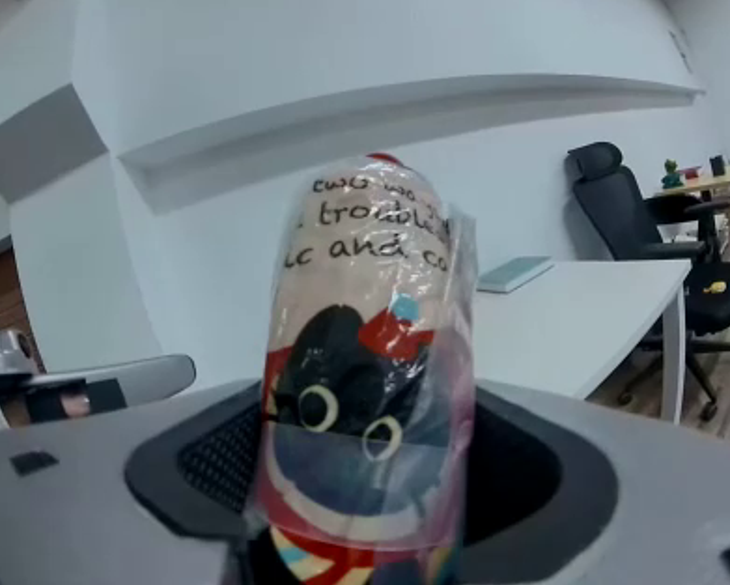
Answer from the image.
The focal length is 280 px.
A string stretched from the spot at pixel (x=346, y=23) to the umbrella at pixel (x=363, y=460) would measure 1.063 meters.
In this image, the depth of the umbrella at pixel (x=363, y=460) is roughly 0.073 meters.
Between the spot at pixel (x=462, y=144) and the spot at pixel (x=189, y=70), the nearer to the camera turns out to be the spot at pixel (x=189, y=70).
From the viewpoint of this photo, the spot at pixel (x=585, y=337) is 0.475 meters away.
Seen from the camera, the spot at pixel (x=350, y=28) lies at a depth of 0.655 meters.
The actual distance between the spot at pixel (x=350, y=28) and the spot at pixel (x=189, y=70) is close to 0.515 meters.
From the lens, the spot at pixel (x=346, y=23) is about 0.649 meters away.
